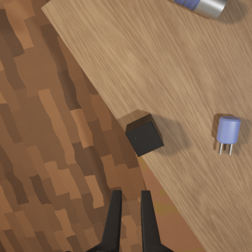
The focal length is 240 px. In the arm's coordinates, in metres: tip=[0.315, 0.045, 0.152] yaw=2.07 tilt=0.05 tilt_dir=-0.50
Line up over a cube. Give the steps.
Cube: at (144, 135)
Going straight down, the gripper lands at: (137, 117)
Error right in the image ≈ 0.009 m
Error up in the image ≈ -0.012 m
Image right, in the arm's axes = (cos(yaw), sin(yaw)) = (cos(2.07), sin(2.07)) = (-0.479, 0.878)
Image up, in the arm's axes = (-sin(yaw), cos(yaw)) = (-0.878, -0.479)
Move = error right × image right + error up × image up = 0.009 × (-0.479, 0.878) + (-0.012) × (-0.878, -0.479) = (0.006, 0.014) m
Target = tip + move = (0.315, 0.045) + (0.006, 0.014) = (0.321, 0.059) m
Distance to move = √(0.006² + 0.014²) = 0.015 m
Lined up already (within 0.02 m)? 0.015 < 0.02, so yes
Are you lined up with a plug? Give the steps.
Plug: at (227, 132)
Going straight down, the gripper lands at: (137, 117)
Error right in the image ≈ 0.113 m
Error up in the image ≈ -0.010 m
Image right, in the arm's axes = (cos(yaw), sin(yaw)) = (cos(2.07), sin(2.07)) = (-0.479, 0.878)
Image up, in the arm's axes = (-sin(yaw), cos(yaw)) = (-0.878, -0.479)
Move = error right × image right + error up × image up = 0.113 × (-0.479, 0.878) + (-0.010) × (-0.878, -0.479) = (-0.045, 0.104) m
Target = tip + move = (0.315, 0.045) + (-0.045, 0.104) = (0.270, 0.149) m
Distance to move = √((-0.045)² + 0.104²) = 0.113 m
Lined up (within 0.02 m)? 0.113 ≥ 0.02, so no
